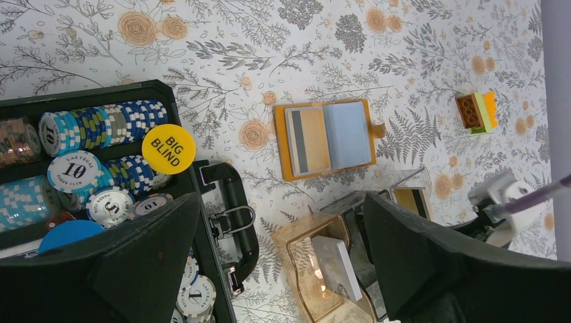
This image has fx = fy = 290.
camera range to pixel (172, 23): 0.35 m
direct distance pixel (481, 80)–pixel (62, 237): 0.71 m
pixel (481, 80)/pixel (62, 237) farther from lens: pixel (481, 80)
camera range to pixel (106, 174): 0.26 m
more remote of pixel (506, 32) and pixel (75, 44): pixel (506, 32)
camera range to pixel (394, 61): 0.49 m
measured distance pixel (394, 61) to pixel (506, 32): 0.34 m
